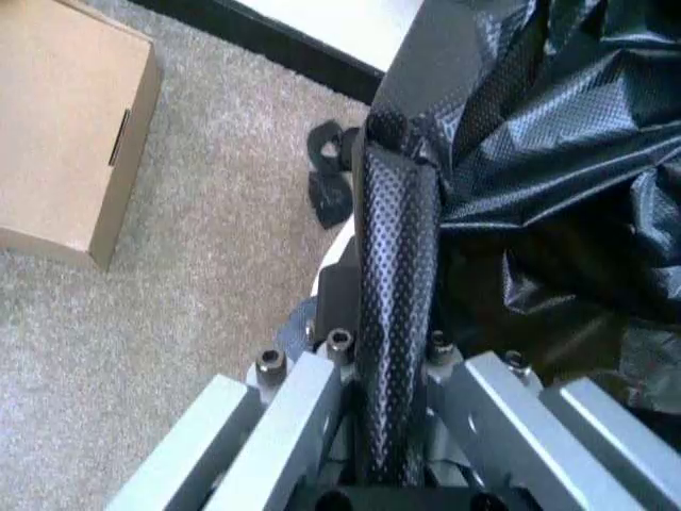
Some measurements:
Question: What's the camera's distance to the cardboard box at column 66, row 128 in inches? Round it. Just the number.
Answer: 13

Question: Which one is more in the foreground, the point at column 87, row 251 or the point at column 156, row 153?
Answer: point at column 87, row 251

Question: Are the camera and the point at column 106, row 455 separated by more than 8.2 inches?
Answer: Yes

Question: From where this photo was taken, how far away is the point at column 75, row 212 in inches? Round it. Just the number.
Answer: 12

